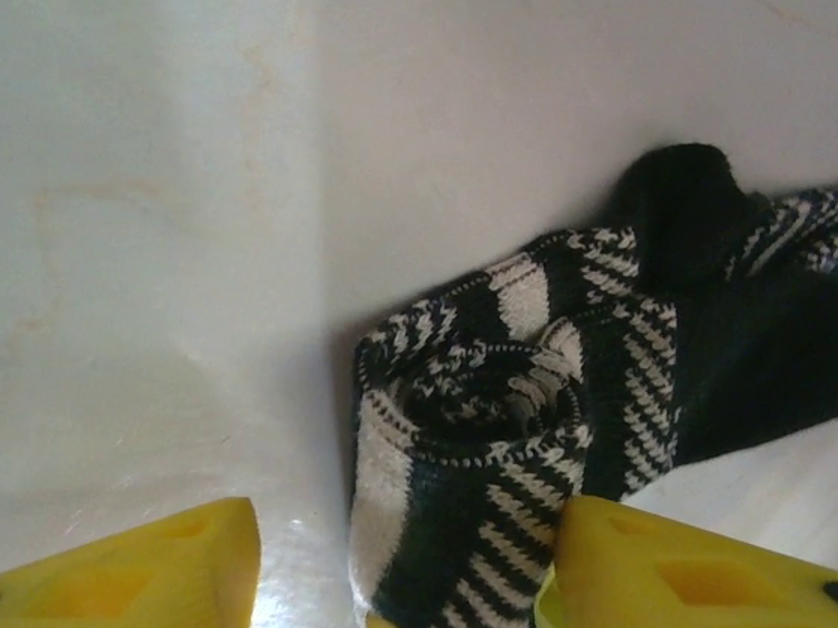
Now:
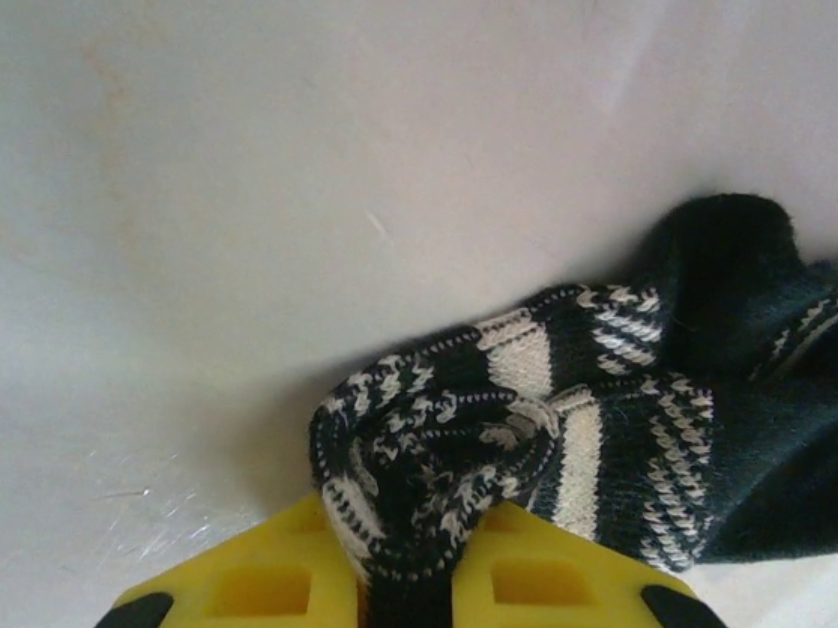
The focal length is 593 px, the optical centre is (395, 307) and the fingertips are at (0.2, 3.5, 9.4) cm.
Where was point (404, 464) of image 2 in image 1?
[446, 403]
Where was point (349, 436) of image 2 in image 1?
[389, 366]
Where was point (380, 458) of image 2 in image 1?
[418, 394]
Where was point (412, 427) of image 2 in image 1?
[449, 371]
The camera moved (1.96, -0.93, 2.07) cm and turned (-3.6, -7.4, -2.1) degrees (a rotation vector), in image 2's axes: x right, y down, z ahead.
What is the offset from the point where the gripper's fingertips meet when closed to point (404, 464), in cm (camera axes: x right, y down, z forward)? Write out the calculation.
In image 1: (446, 403)
Lens distortion: small
Corrected for the turn = (446, 403) rotated by (3.6, 7.4, 2.1) degrees = (521, 370)
Shift in x = 521 - 404 = 117 px
Pixels from centre = 521 - 395 = 126 px
Depth = (focal length * move right - pixels from centre * move ahead) / shift = (593 * 1.96 - 126 * 2.07) / 117 = (1162.28 - 260.82) / 117 = 901.46 / 117 = 7.7 cm
Right of the camera = (x - centre x) * depth / focal length = (404 - 395) * 7.7 / 593 = 0.1 cm
Down from the camera = (y - centre y) * depth / focal length = (464 - 307) * 7.7 / 593 = 2.0 cm
From the fingertips = (right, down, depth) - fingertips = (0.1, 2.0, 7.7) - (0.2, 3.5, 9.4) = (-0.1, -1.5, -1.7) cm
Between the fingers? no
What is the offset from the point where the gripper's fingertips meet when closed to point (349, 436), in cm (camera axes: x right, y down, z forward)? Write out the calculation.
In image 1: (389, 366)
Lens distortion: small
Corrected for the turn = (389, 366) rotated by (3.6, 7.4, 2.1) degrees = (464, 330)
Shift in x = 464 - 349 = 115 px
Pixels from centre = 464 - 395 = 69 px
Depth = (focal length * move right - pixels from centre * move ahead) / shift = (593 * 1.96 - 69 * 2.07) / 115 = (1162.28 - 142.83) / 115 = 1019.45 / 115 = 8.9 cm
Right of the camera = (x - centre x) * depth / focal length = (349 - 395) * 8.9 / 593 = -0.7 cm
Down from the camera = (y - centre y) * depth / focal length = (436 - 307) * 8.9 / 593 = 1.9 cm
From the fingertips = (right, down, depth) - fingertips = (-0.7, 1.9, 8.9) - (0.2, 3.5, 9.4) = (-0.9, -1.6, -0.5) cm
Between the fingers? maybe
